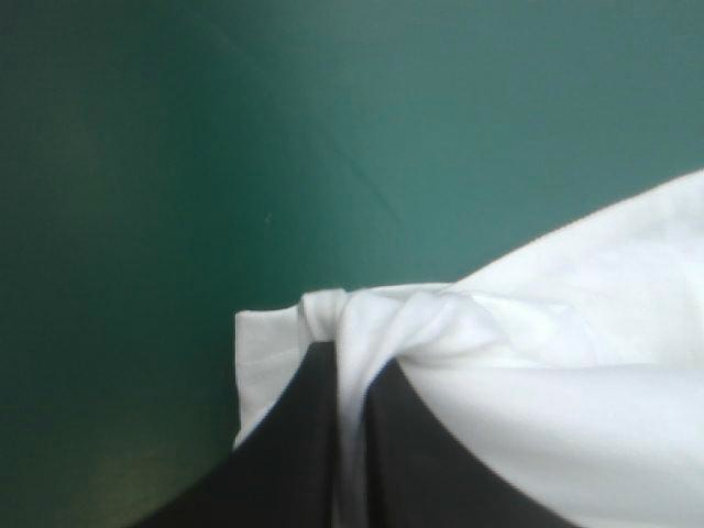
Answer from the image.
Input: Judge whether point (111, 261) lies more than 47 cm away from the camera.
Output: no
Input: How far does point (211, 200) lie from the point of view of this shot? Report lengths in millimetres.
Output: ~199 mm
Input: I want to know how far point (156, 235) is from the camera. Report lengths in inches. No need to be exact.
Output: ~8 in
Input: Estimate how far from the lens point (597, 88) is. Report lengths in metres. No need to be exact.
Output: ~0.20 m
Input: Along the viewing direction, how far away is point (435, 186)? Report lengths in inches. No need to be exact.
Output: ~8 in
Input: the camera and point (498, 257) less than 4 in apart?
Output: no
